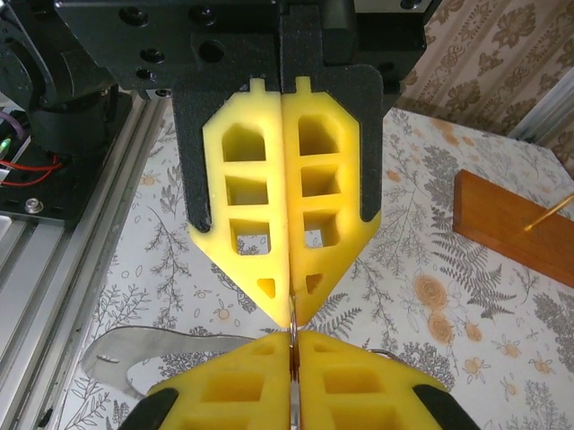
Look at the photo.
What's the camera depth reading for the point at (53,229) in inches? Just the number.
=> 12.0
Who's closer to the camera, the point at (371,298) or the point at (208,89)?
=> point at (208,89)
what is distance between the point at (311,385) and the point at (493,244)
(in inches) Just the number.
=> 18.1
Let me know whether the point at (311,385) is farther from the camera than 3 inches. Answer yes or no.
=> No
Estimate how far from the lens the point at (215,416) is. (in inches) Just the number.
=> 2.3
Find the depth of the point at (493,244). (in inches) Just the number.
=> 17.5
